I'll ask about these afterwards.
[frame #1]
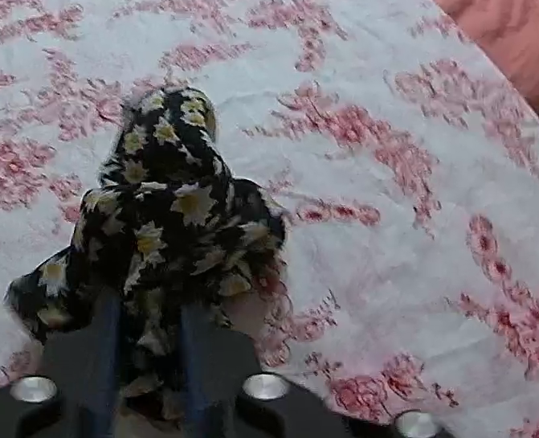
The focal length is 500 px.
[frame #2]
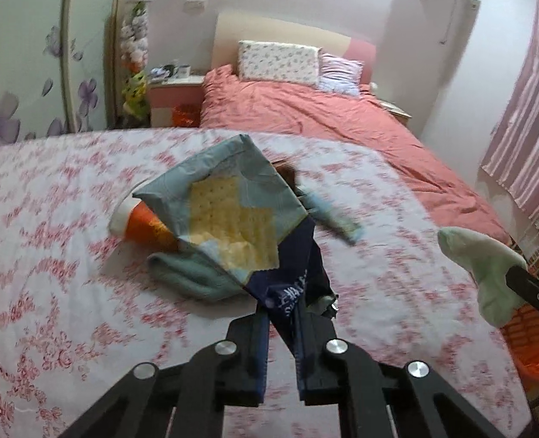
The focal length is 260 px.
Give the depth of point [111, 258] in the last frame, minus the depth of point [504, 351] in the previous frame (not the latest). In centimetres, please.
9.9 cm
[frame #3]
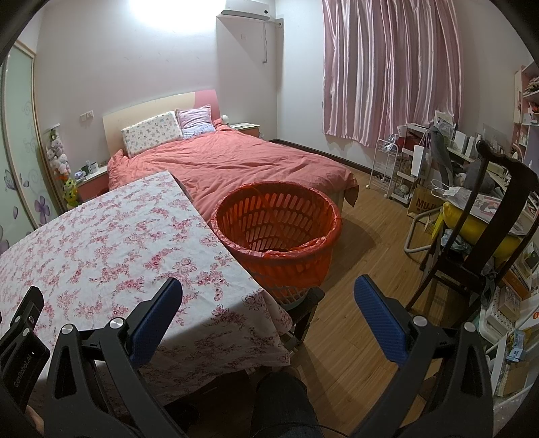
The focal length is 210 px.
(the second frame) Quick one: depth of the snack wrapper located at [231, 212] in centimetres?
10.8 cm
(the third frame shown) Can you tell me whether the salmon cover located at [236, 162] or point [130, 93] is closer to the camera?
the salmon cover located at [236, 162]
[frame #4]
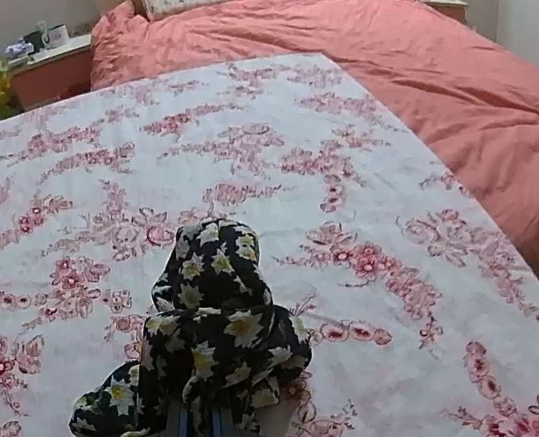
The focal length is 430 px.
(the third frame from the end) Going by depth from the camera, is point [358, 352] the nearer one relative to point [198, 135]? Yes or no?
yes
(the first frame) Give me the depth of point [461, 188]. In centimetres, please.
15.8 cm
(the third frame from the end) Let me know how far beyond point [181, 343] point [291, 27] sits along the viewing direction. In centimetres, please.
163.3 cm
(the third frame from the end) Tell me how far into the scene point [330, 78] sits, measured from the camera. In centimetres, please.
200.8 cm
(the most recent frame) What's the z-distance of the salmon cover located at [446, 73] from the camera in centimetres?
107.5 cm
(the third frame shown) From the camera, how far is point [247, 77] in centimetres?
252.8 cm
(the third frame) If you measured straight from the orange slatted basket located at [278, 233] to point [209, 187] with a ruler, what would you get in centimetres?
62.2 cm
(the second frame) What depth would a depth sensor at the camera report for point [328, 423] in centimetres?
14.8 cm
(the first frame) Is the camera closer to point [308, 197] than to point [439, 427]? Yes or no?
no
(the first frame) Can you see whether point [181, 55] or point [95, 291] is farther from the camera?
point [181, 55]
